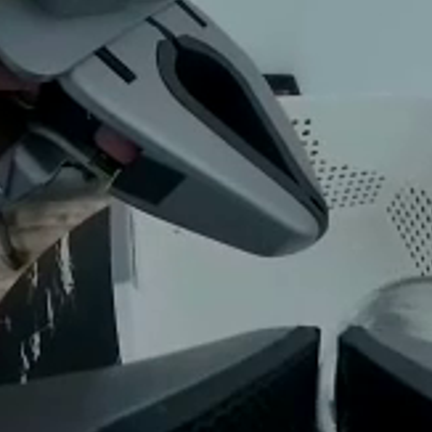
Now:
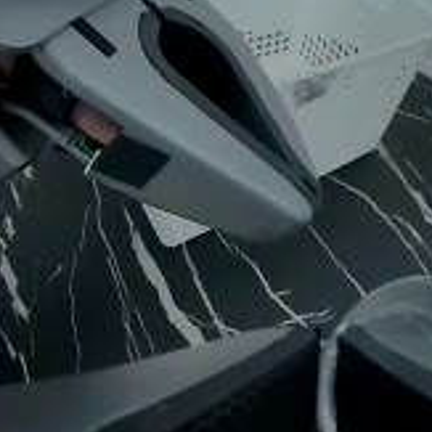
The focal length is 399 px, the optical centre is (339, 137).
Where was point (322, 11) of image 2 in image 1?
[423, 184]
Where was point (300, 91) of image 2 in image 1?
hidden
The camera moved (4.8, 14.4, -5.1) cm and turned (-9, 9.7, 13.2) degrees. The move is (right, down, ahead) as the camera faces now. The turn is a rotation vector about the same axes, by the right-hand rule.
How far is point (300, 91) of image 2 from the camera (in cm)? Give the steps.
In image 1: hidden, so can't triangulate
Estimated depth: about 32.8 cm
